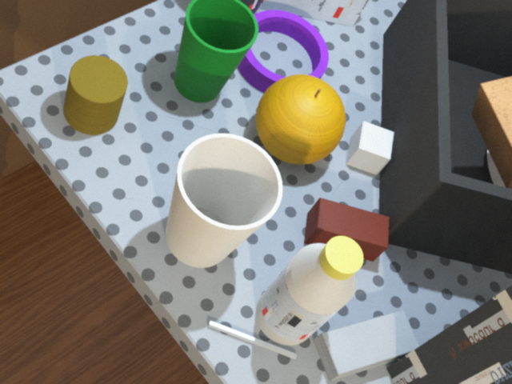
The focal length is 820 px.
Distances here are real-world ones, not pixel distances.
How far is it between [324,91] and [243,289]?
0.19 meters

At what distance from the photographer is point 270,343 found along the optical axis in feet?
2.24

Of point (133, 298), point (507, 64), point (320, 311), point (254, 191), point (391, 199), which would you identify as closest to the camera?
point (320, 311)

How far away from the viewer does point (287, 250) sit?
737 mm

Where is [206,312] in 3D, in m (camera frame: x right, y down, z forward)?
(-0.041, 0.101, 0.685)

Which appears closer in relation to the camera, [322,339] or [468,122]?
[322,339]

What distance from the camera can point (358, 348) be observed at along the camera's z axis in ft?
2.26

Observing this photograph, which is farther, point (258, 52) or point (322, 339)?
point (258, 52)

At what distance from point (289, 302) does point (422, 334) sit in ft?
0.55

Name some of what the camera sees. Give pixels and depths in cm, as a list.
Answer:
- cylinder (94, 94): 69.0 cm
- bottle (310, 290): 61.2 cm

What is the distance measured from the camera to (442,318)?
753mm

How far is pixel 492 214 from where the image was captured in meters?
0.71

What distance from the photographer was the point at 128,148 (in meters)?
0.74

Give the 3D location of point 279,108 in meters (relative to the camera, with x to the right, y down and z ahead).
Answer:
(0.021, -0.075, 0.727)

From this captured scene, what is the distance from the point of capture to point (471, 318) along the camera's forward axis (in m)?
0.59

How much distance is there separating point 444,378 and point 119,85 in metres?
0.36

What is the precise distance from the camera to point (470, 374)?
0.61 m

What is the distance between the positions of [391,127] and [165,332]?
2.810 ft
